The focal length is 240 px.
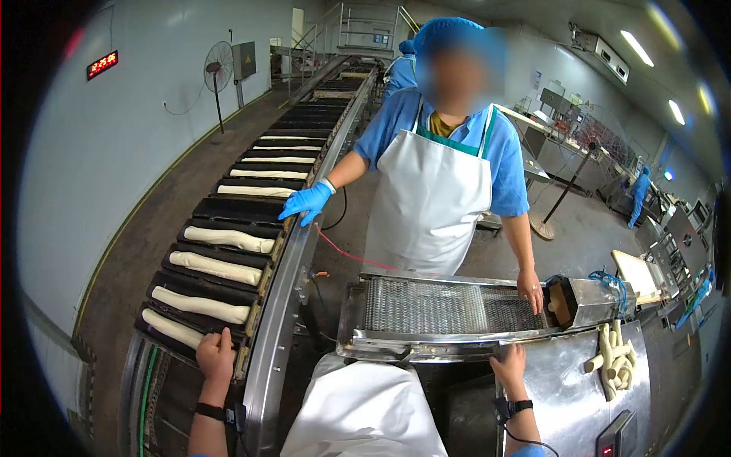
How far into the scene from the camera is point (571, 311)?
0.559m

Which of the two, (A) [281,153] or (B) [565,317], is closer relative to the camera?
(B) [565,317]

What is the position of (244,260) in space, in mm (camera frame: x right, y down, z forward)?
(-351, 61, 564)

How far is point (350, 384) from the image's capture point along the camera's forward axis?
0.555m

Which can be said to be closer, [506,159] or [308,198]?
[506,159]

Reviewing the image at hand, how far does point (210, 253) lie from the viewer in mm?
554

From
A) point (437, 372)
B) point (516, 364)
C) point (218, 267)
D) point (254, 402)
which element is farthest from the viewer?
point (437, 372)

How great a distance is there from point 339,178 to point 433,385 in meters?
1.271

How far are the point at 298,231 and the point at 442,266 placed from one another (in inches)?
21.15

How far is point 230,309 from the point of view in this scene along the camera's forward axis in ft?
1.534

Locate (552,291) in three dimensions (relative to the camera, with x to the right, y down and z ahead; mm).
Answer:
(675, 203, 683)

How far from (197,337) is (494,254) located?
1.908 m

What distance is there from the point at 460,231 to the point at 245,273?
63.3 centimetres

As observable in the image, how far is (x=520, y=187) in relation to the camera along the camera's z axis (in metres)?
0.575

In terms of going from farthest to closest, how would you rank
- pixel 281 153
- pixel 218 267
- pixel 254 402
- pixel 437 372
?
1. pixel 437 372
2. pixel 281 153
3. pixel 218 267
4. pixel 254 402

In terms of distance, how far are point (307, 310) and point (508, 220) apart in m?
0.964

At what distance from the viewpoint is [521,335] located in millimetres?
592

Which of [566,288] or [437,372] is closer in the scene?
[566,288]

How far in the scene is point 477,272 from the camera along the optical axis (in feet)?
6.013

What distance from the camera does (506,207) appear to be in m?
0.618

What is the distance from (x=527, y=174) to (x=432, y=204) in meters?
1.384

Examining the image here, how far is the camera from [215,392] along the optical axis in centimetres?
28.9

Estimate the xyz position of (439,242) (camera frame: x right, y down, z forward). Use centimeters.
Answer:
(20.4, 1.5, 72.2)
